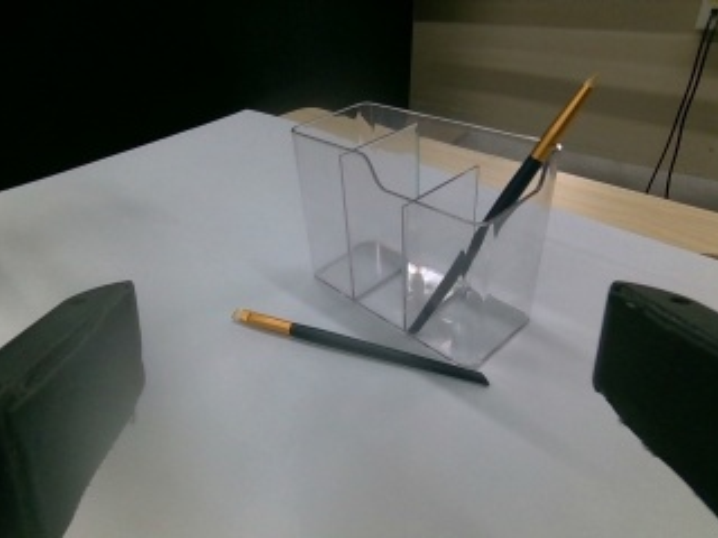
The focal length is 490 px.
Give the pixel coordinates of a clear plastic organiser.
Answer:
(413,225)

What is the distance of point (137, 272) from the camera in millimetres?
341

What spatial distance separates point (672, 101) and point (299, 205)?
1.225m

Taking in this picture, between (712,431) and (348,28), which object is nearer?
(712,431)

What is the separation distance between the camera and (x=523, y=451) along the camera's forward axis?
0.689 feet

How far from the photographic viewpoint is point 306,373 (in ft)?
0.832

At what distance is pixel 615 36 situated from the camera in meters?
1.270

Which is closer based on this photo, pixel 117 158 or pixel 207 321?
pixel 207 321

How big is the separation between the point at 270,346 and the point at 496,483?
0.134m

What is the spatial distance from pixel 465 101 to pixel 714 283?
1490mm

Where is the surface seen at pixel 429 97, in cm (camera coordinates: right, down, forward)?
(24.8, -61.0, 175.1)

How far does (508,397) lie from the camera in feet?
0.767

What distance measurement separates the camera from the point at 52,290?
32.9 cm

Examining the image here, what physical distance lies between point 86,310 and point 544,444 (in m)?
0.198

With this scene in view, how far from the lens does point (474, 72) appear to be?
158.9cm

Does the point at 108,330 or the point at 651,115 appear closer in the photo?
the point at 108,330

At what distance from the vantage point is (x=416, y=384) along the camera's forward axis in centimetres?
24.3

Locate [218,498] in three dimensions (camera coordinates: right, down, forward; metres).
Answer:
(-0.058, 0.095, 0.197)
